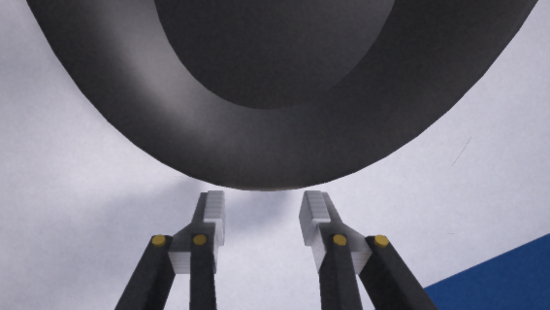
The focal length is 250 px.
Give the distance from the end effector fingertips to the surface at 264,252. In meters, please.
0.068 m.
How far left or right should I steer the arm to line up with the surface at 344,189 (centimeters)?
Right by 4.7 cm.
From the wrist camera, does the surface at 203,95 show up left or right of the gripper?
Left.
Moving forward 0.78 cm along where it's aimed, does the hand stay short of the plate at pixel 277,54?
Yes.
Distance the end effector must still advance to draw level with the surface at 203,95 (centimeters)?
1.8 cm.
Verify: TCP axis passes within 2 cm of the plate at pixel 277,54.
No.
